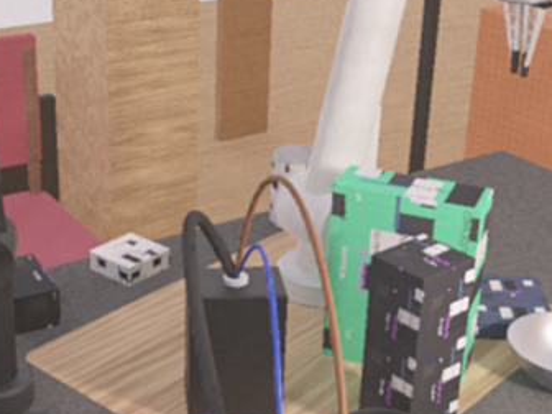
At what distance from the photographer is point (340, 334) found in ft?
4.095

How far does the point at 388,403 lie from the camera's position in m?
1.098

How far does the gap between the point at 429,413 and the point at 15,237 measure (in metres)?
0.450

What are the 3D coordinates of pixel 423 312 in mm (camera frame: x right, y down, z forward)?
(137, 99, 1035)

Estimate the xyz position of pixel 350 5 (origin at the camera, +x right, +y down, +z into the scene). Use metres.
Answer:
(0.087, -0.236, 1.290)

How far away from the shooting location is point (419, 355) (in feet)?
3.463

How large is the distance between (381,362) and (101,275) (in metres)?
0.477

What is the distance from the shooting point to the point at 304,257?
1.373 meters

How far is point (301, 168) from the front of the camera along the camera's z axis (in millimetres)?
1524

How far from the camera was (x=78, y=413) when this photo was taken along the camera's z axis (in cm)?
114.0

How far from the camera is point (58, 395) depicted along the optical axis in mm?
1168

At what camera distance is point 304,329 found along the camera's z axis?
4.330ft

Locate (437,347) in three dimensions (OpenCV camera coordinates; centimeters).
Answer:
(15.6, 13.6, 107.2)

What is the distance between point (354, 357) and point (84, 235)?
127.2cm

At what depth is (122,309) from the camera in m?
1.343
